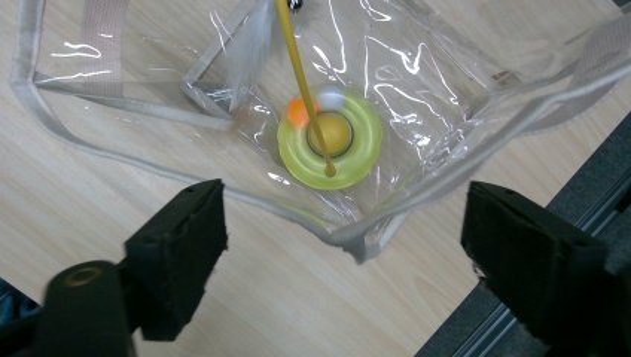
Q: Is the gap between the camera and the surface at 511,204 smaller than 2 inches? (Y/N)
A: N.
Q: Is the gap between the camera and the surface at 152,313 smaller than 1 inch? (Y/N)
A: N.
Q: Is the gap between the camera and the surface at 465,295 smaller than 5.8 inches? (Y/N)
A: N.
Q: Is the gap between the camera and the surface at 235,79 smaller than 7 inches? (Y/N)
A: N.
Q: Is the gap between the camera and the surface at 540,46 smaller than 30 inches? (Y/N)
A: Y.
